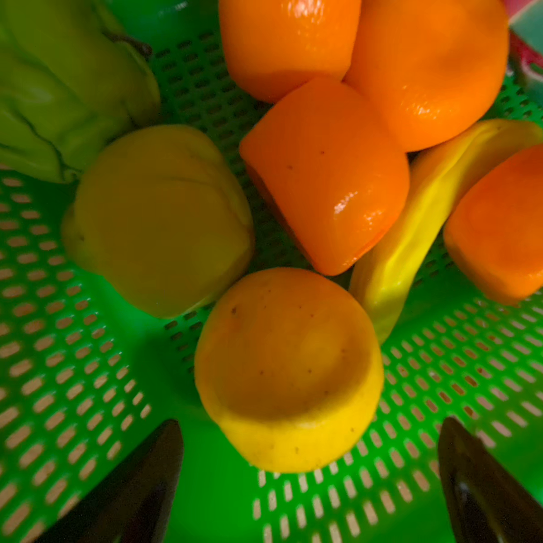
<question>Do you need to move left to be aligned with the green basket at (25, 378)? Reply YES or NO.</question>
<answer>YES</answer>
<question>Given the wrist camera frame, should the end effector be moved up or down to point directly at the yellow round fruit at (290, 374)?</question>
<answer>Move the hand up.</answer>
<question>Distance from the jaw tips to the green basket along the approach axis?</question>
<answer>Approx. 2.1 cm.</answer>
